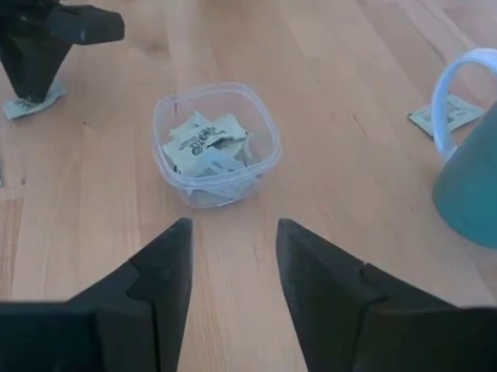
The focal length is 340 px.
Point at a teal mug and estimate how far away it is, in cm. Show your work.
Pixel: (488, 184)
Endpoints: (485, 49), (485, 245)
Size in pixels = 245 - 49 = 196 px
Real size: about 13.5 cm
Depth = focal length * real size / size in pixels = 340 * 13.5 / 196 = 23.4 cm
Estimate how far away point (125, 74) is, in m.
0.355
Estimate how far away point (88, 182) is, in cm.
28.5
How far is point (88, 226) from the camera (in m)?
0.263
